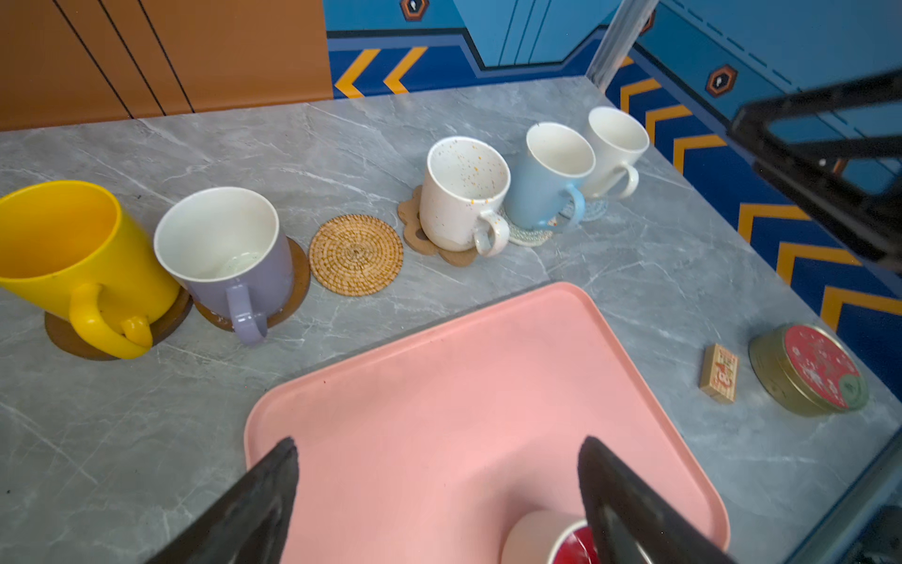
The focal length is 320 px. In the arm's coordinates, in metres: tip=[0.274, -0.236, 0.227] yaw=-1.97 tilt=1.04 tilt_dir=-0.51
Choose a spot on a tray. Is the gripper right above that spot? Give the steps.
Tray: pixel (439, 429)
Where the gripper would land: (390, 480)
Offset right in the image ≈ 0.043 m
Offset up in the image ≈ 0.038 m
Image right, in the arm's axes = (cos(yaw), sin(yaw)) = (cos(-1.97), sin(-1.97)) = (-0.389, -0.921)
Image up, in the arm's axes = (-sin(yaw), cos(yaw)) = (0.921, -0.389)
Move = offset right × image right + offset up × image up = 0.043 × (-0.389, -0.921) + 0.038 × (0.921, -0.389) = (0.018, -0.054) m
New position = tip + move = (0.274, -0.236) + (0.018, -0.054) = (0.292, -0.290) m
Distance to move = √(0.018² + (-0.054)²) = 0.057 m
Lined up (within 0.02 m)? 0.057 ≥ 0.02, so no
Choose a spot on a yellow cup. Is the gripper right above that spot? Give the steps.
Yellow cup: pixel (80, 263)
Where the gripper would land: (390, 480)
Offset right in the image ≈ -0.217 m
Offset up in the image ≈ 0.111 m
Image right, in the arm's axes = (cos(yaw), sin(yaw)) = (cos(-1.97), sin(-1.97)) = (-0.389, -0.921)
Image up, in the arm's axes = (-sin(yaw), cos(yaw)) = (0.921, -0.389)
Move = offset right × image right + offset up × image up = -0.217 × (-0.389, -0.921) + 0.111 × (0.921, -0.389) = (0.187, 0.157) m
New position = tip + move = (0.274, -0.236) + (0.187, 0.157) = (0.461, -0.079) m
Distance to move = √(0.187² + 0.157²) = 0.244 m
Lined up (within 0.02 m)? 0.244 ≥ 0.02, so no
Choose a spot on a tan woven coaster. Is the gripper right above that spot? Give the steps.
Tan woven coaster: pixel (355, 245)
Where the gripper would land: (390, 480)
Offset right in the image ≈ -0.060 m
Offset up in the image ≈ 0.223 m
Image right, in the arm's axes = (cos(yaw), sin(yaw)) = (cos(-1.97), sin(-1.97)) = (-0.389, -0.921)
Image up, in the arm's axes = (-sin(yaw), cos(yaw)) = (0.921, -0.389)
Move = offset right × image right + offset up × image up = -0.060 × (-0.389, -0.921) + 0.223 × (0.921, -0.389) = (0.229, -0.031) m
New position = tip + move = (0.274, -0.236) + (0.229, -0.031) = (0.503, -0.267) m
Distance to move = √(0.229² + (-0.031)²) = 0.231 m
Lined up (within 0.02 m)? 0.231 ≥ 0.02, so no
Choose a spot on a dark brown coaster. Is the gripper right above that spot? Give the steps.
Dark brown coaster: pixel (302, 288)
Where the gripper would land: (390, 480)
Offset right in the image ≈ -0.105 m
Offset up in the image ≈ 0.161 m
Image right, in the arm's axes = (cos(yaw), sin(yaw)) = (cos(-1.97), sin(-1.97)) = (-0.389, -0.921)
Image up, in the arm's axes = (-sin(yaw), cos(yaw)) = (0.921, -0.389)
Move = offset right × image right + offset up × image up = -0.105 × (-0.389, -0.921) + 0.161 × (0.921, -0.389) = (0.189, 0.034) m
New position = tip + move = (0.274, -0.236) + (0.189, 0.034) = (0.463, -0.202) m
Distance to move = √(0.189² + 0.034²) = 0.192 m
Lined up (within 0.02 m)? 0.192 ≥ 0.02, so no
